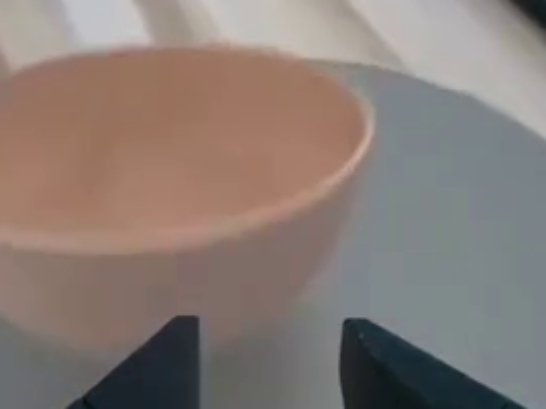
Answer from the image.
(1) The spot at [512, 27] nearer to the lens than the spot at [5, 214]? Reply YES or NO.
Solution: NO
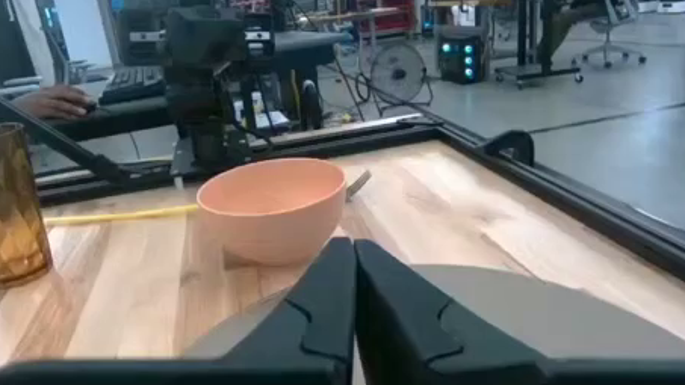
(2) The spot at [484, 344] nearer to the lens than the spot at [207, 213]? Reply YES or NO.
Solution: YES
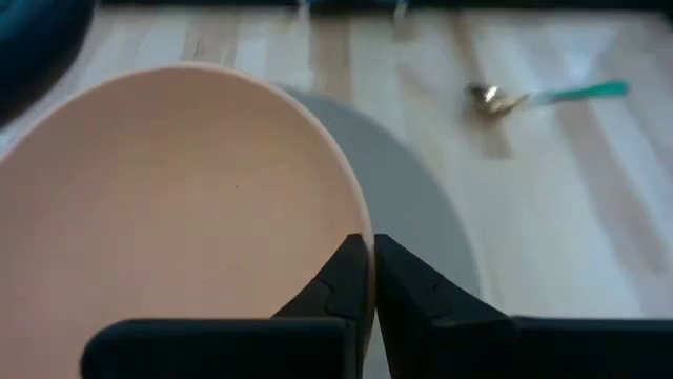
(3) The spot at [644, 281] nearer to the lens than the spot at [79, 162]? Reply YES or NO.
Solution: NO
